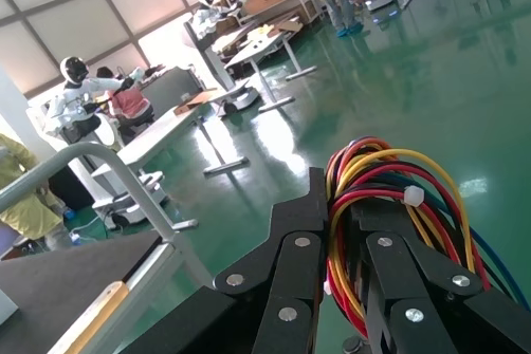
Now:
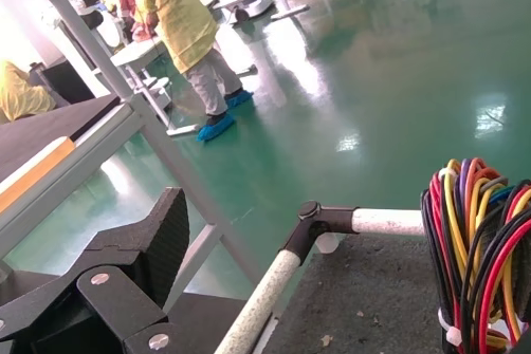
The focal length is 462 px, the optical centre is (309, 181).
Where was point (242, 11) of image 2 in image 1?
[230, 104]
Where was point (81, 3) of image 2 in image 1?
[82, 111]
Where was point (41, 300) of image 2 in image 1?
on the gripper
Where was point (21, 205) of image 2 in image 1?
[87, 353]
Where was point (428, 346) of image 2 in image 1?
out of view
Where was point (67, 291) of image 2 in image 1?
on the gripper
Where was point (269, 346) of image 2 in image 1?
out of view
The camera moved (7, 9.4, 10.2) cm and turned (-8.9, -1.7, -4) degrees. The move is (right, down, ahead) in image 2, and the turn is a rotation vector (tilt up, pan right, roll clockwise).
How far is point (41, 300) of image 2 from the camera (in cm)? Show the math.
Match in image 1: it moves with the camera, so can't triangulate
Depth ≈ 9.9 cm
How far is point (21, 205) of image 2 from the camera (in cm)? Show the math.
Match in image 1: (87, 353)
Lens distortion: small
Corrected for the turn = (87, 353) rotated by (8.9, 1.7, 4) degrees = (104, 259)
Parallax in x = 104 - 21 = 83 px
Pixels from centre = 104 - 309 = -205 px
Depth = (focal length · move right - pixels from centre · move ahead) / parallax = (462 · 7 - (-205) · 10.2) / 83 = (3234 - (-2091)) / 83 = 5325 / 83 = 64.2 cm
